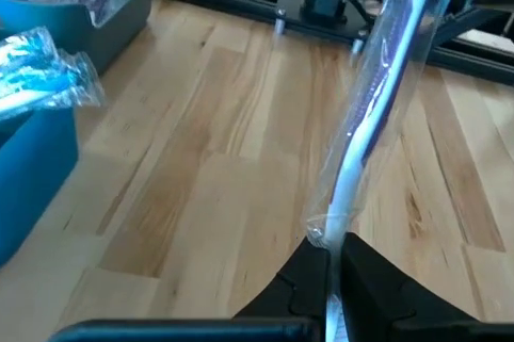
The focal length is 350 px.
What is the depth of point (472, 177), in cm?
34.7
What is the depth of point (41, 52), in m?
0.204
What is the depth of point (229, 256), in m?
0.234
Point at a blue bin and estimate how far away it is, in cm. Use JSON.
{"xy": [16, 156], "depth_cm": 17.9}
